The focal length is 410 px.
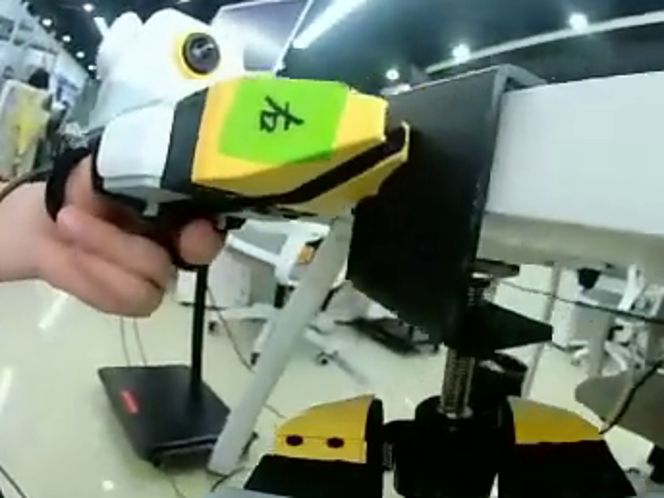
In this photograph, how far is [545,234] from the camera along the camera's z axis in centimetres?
6.5

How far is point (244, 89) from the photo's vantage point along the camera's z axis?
0.300 feet

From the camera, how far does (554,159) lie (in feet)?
0.180

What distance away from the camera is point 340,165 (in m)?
0.091

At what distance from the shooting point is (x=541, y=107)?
0.058 m

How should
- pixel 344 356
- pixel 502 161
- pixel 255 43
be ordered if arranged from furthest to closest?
pixel 344 356, pixel 255 43, pixel 502 161

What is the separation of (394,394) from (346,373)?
0.738ft

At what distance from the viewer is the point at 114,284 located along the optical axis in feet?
0.555

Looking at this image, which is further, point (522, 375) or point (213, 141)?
point (522, 375)

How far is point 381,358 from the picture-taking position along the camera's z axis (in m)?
1.848

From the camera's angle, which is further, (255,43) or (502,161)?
(255,43)

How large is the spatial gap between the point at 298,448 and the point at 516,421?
51mm

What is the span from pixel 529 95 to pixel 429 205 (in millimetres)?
29

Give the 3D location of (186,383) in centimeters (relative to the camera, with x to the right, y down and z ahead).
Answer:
(-44.8, 39.2, 111.0)

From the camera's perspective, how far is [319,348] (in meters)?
1.832

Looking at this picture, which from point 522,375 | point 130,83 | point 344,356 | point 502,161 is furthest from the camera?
point 344,356

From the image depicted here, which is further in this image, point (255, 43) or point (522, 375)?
point (522, 375)

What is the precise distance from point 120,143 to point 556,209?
0.392ft

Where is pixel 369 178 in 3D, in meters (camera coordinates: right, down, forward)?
(0.009, -0.017, 0.096)

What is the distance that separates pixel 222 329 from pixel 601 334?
1497 millimetres

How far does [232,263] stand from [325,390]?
0.681m

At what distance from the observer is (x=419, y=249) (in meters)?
0.082

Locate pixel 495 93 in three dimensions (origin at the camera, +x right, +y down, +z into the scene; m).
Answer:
(0.028, -0.028, 0.065)
